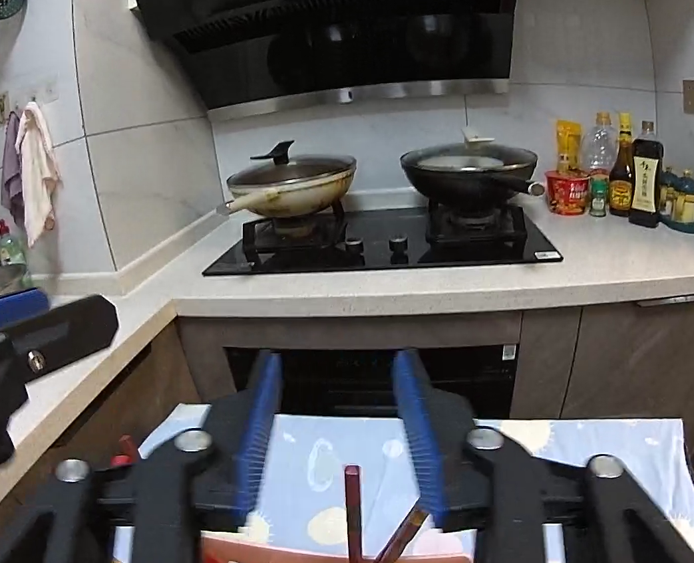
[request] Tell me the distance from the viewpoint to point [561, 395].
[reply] Roughly 75.3 cm.
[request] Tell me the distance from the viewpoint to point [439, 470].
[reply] Roughly 7.6 cm.
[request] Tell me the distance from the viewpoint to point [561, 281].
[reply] Roughly 66.1 cm.
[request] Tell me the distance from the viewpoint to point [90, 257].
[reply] Roughly 79.2 cm.
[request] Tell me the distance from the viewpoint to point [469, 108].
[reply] Roughly 107.1 cm.
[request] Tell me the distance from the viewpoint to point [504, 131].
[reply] Roughly 108.0 cm.
